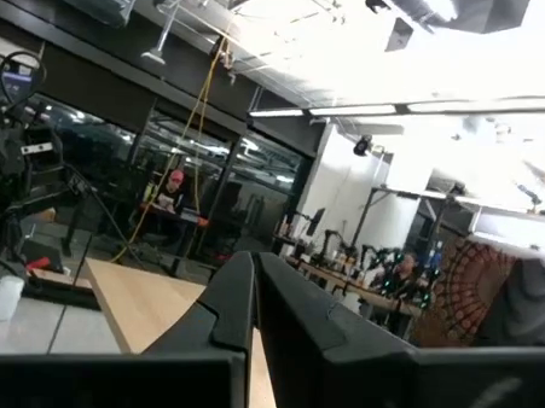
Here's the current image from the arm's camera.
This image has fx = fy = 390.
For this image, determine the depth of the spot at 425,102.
3.16 m
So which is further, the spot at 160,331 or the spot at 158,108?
the spot at 158,108
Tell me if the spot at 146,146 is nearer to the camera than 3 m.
nope
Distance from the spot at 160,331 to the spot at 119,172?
4.17 m
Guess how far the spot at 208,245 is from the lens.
4.91 m
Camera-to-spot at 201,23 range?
4.16 m
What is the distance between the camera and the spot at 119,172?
4.18 m
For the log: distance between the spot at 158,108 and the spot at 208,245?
1.78 m
